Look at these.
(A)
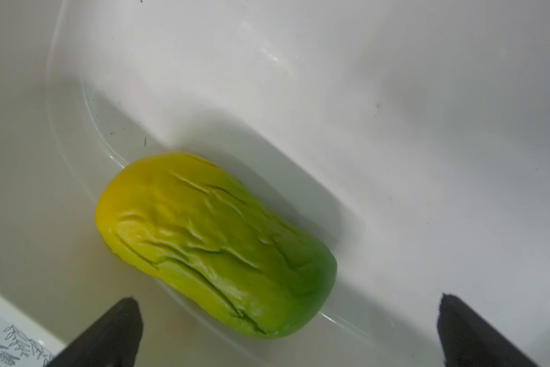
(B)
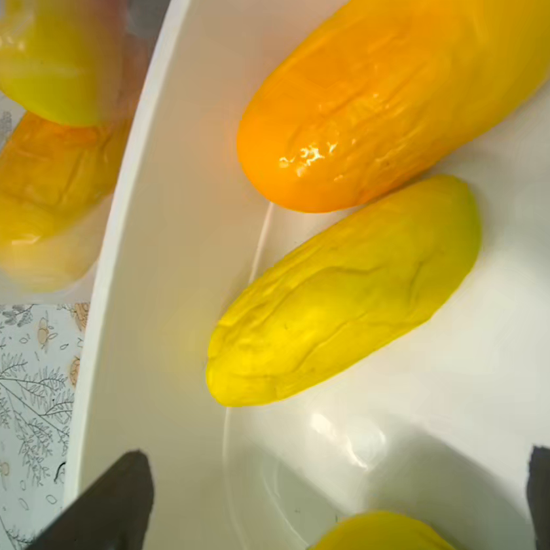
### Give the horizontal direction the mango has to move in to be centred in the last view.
left

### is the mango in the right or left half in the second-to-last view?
left

